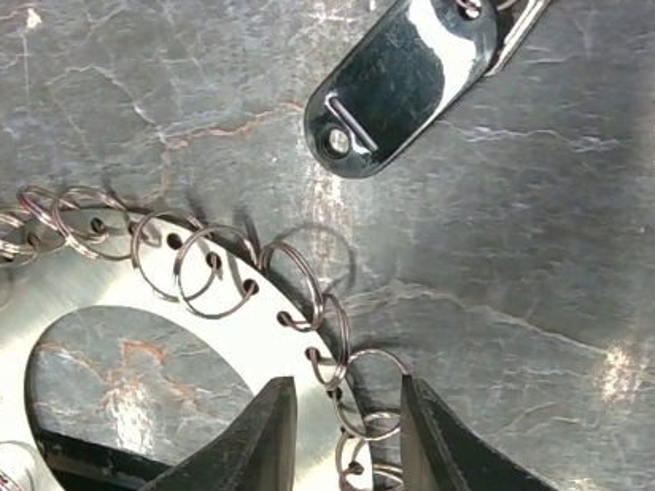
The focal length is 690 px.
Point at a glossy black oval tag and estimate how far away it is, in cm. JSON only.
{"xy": [422, 54], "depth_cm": 13.5}
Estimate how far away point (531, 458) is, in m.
0.171
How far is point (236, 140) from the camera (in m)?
0.159
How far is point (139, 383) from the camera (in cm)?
20.0
